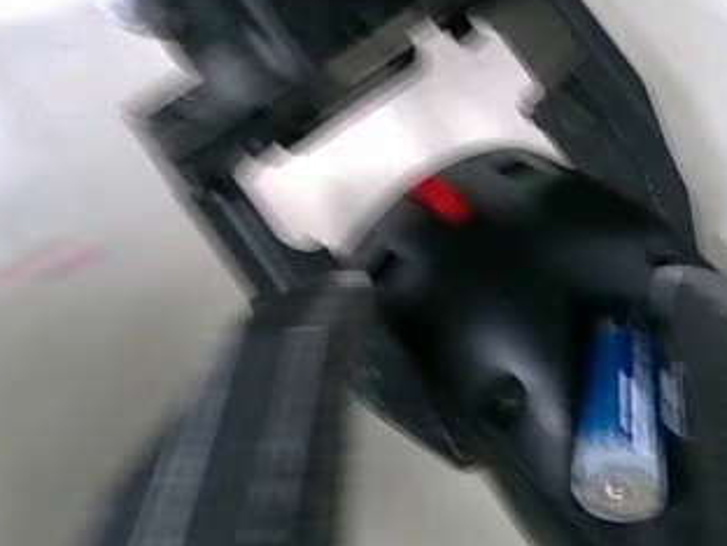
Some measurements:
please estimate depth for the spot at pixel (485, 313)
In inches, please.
About 6.2 inches
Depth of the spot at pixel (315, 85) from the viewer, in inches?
About 6.0 inches
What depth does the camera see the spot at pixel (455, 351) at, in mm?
About 161 millimetres
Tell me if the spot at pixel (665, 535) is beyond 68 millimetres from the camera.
Yes
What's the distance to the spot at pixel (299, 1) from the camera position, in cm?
About 14.4 centimetres
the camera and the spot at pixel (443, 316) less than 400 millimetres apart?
Yes
